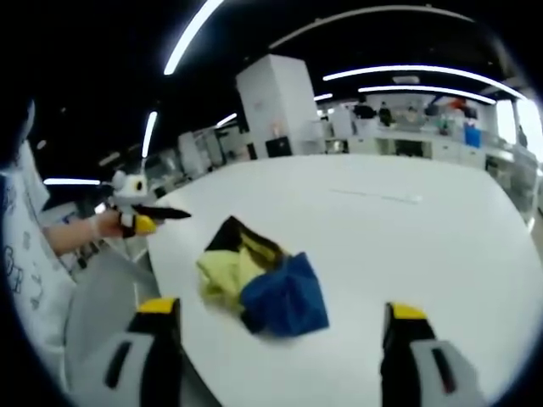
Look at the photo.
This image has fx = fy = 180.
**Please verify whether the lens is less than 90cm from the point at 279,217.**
Yes

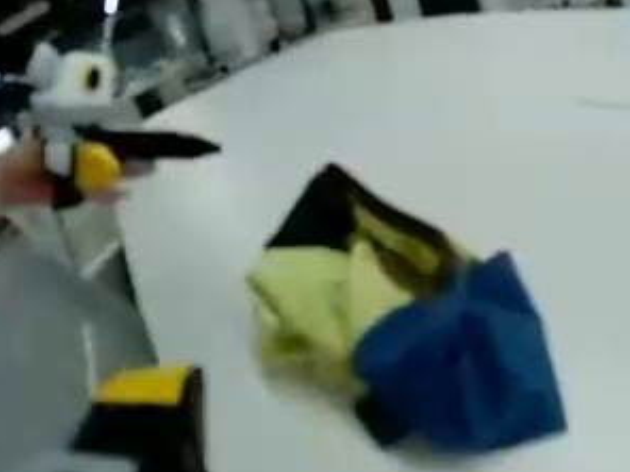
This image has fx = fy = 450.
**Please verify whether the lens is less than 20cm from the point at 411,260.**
No

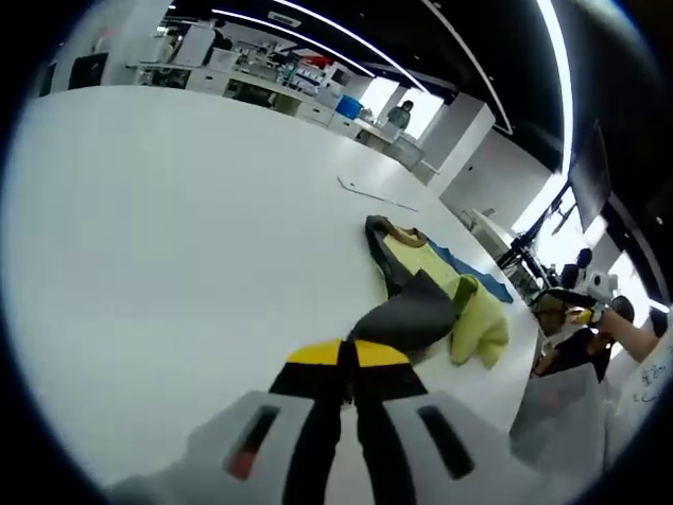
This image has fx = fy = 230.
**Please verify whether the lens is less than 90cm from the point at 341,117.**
No

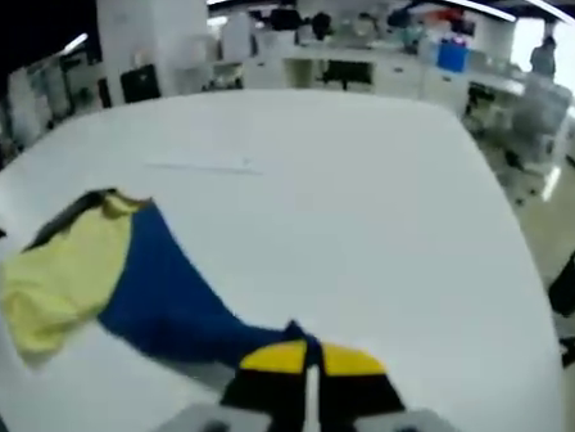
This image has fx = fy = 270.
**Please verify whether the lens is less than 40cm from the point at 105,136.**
No

